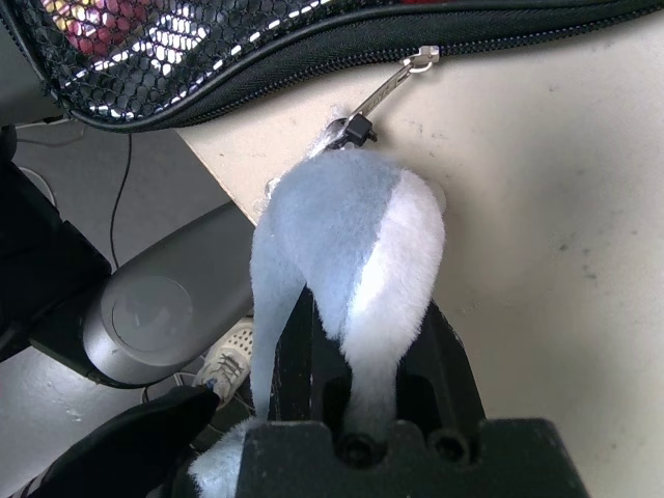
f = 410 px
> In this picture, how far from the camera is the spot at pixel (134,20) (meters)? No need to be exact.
0.12 m
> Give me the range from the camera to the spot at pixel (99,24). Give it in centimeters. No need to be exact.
12 cm
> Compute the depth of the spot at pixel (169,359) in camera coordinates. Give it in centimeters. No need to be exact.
31 cm
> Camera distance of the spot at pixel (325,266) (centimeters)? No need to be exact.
9 cm
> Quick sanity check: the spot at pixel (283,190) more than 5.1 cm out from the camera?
yes
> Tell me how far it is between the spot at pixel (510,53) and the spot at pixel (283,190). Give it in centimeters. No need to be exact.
8 cm
